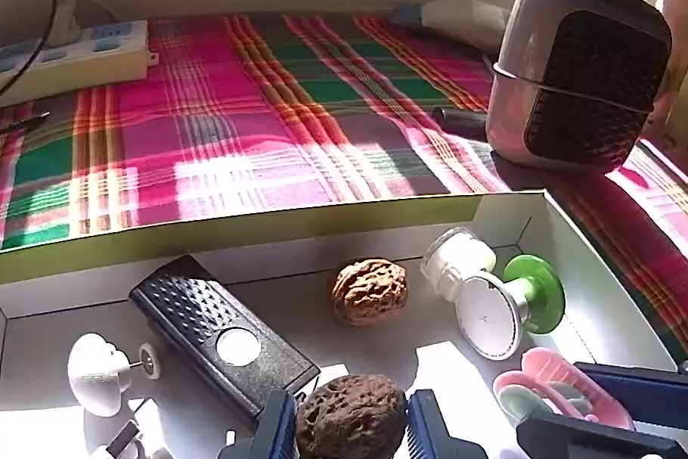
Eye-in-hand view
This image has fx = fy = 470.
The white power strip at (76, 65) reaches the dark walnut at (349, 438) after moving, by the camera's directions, 0.192m right, 0.190m down and 0.155m back.
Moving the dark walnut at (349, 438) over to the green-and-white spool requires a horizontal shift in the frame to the right.
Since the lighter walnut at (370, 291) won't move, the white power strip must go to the right in the image to meet it.
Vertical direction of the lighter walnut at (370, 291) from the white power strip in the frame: down
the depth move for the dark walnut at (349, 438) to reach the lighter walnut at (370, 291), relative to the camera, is farther
